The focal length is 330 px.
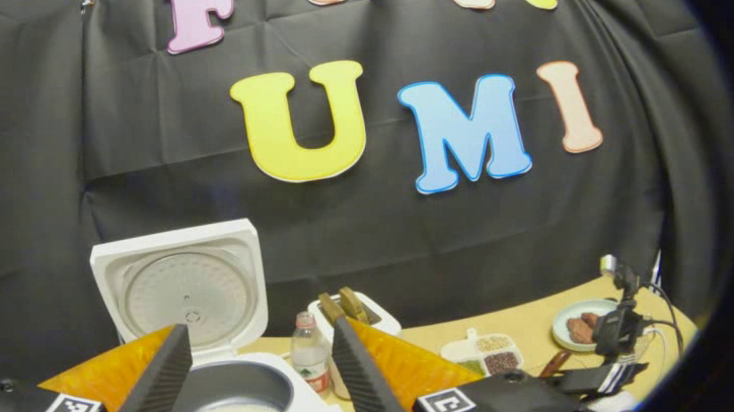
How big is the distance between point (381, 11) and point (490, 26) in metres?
0.378

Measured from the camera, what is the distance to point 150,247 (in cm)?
36.8

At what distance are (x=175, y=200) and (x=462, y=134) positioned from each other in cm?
86.2

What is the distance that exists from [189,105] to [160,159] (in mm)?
205

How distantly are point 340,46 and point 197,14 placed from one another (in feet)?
1.625

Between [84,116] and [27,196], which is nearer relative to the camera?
[27,196]

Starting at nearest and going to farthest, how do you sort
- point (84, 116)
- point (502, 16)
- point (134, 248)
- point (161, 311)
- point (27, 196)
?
1. point (134, 248)
2. point (161, 311)
3. point (27, 196)
4. point (84, 116)
5. point (502, 16)

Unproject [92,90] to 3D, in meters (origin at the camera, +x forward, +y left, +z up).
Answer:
(0.720, 0.880, 0.441)

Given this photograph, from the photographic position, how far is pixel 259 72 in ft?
2.687

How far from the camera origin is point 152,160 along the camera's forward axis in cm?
79.1

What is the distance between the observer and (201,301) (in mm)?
463

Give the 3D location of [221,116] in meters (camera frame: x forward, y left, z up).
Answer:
(0.816, 0.402, 0.290)

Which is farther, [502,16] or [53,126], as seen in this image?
[502,16]

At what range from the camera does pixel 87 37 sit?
2.242ft

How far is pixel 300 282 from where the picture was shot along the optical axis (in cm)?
90.3

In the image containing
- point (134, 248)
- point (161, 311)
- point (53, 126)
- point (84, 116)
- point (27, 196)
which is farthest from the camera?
point (84, 116)

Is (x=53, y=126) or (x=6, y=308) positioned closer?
(x=6, y=308)

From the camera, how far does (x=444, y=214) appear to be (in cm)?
91.5

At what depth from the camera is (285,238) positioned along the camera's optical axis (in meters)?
0.882

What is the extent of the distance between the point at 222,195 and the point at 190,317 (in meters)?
0.472

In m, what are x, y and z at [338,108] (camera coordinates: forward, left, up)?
(0.851, 0.069, 0.300)

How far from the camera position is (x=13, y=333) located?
0.362 metres

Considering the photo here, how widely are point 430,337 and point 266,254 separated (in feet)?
1.738
